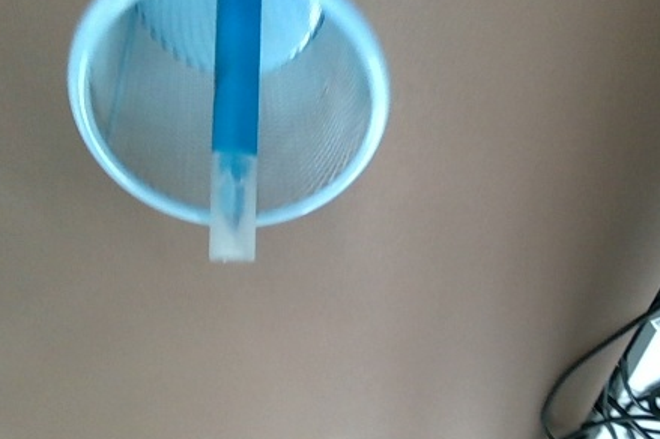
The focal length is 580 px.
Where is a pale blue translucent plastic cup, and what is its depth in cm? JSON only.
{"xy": [302, 108], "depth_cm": 23.2}
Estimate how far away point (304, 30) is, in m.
0.25
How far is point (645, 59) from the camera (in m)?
0.30
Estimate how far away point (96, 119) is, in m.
0.17
